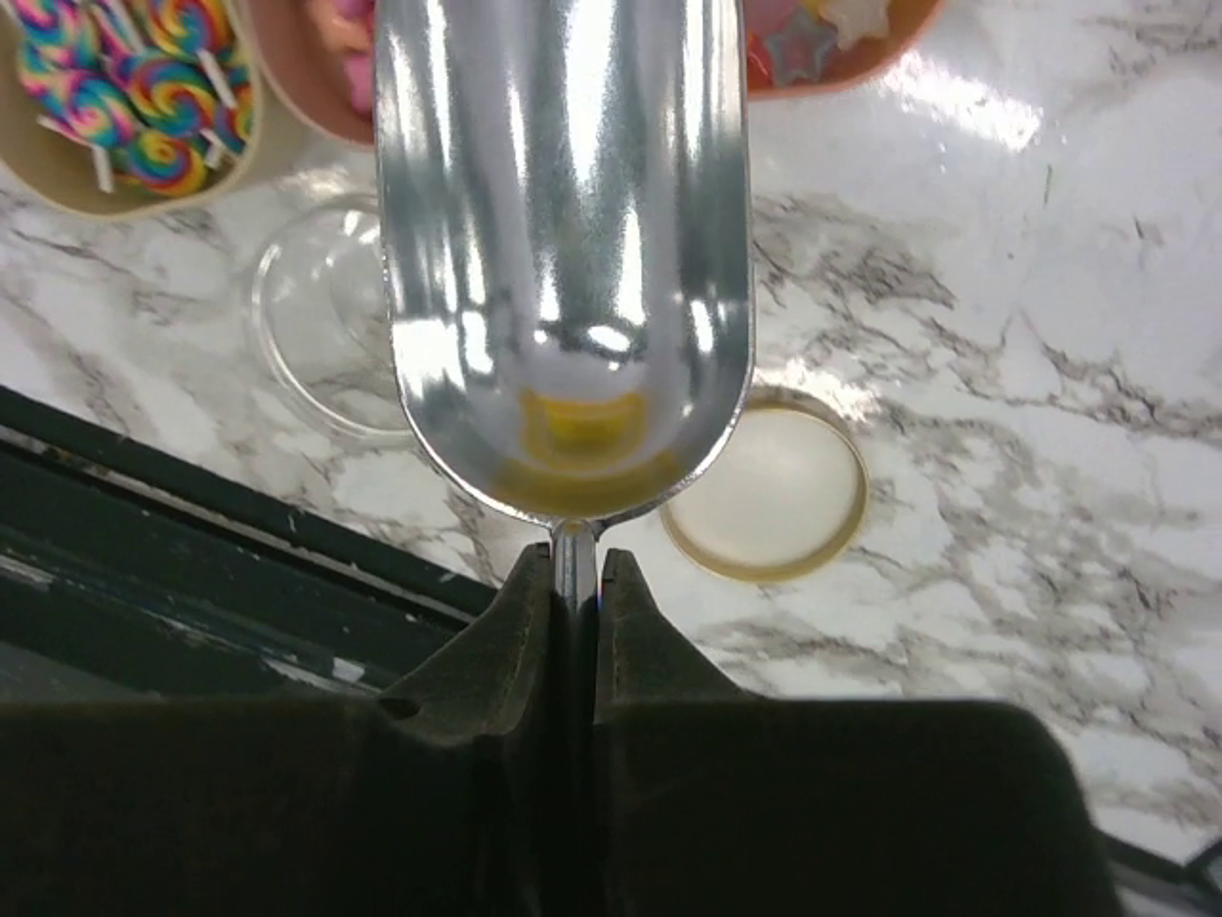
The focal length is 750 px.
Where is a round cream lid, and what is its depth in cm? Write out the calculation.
Pixel: (768, 501)
Opposite edges: (717, 573), (840, 419)
Size in the image = sqrt((840 - 717)^2 + (573 - 419)^2) = 197 px
Actual size: about 8.8 cm
Distance = focal length * actual size / size in the image = 750 * 8.8 / 197 = 33.5 cm
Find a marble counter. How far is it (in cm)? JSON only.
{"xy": [1032, 287], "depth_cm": 27.4}
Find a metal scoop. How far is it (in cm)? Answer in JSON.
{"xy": [564, 249], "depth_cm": 11.4}
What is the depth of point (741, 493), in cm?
32.4
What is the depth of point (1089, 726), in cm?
36.8
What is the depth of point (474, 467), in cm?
11.7
